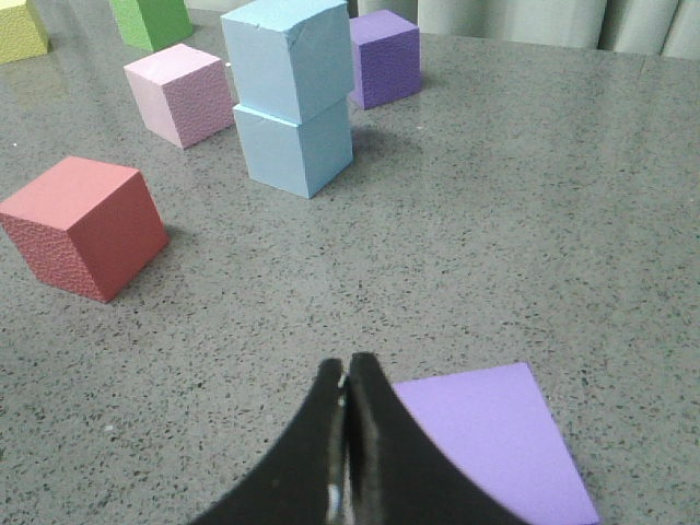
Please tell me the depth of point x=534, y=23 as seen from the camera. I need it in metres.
0.576m.
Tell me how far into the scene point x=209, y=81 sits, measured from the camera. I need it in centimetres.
45.8cm.
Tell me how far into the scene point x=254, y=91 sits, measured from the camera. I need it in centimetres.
36.7cm.
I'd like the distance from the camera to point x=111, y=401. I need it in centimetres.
28.4cm.
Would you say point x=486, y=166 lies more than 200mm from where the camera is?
Yes.
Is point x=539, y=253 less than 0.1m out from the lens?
No.
